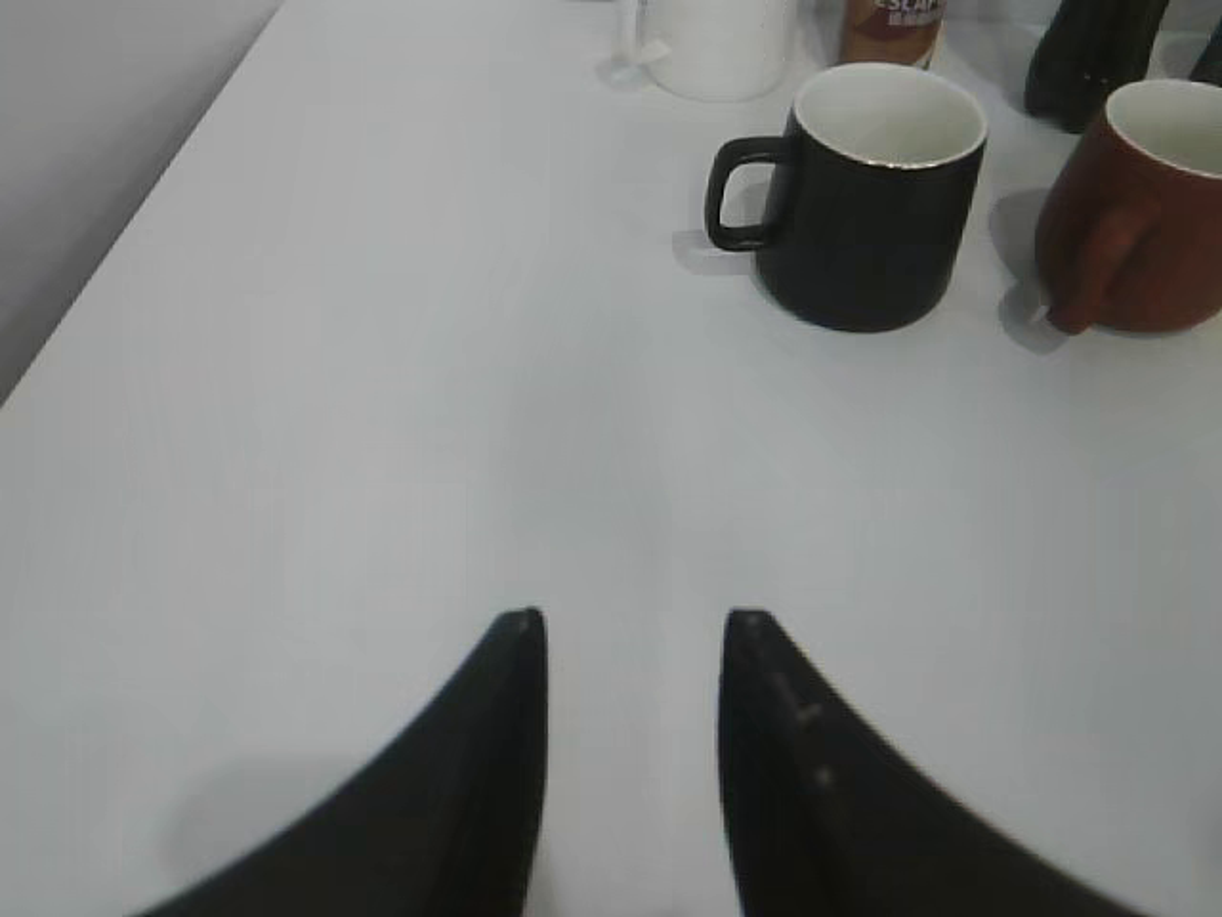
- the black cup width (real): 10.7 centimeters.
- the cola bottle at (x=1096, y=46)–the black cup at (x=863, y=253) distance: 23.8 centimeters.
- depth order the cola bottle at (x=1096, y=46) vs the black cup - farther: The cola bottle.
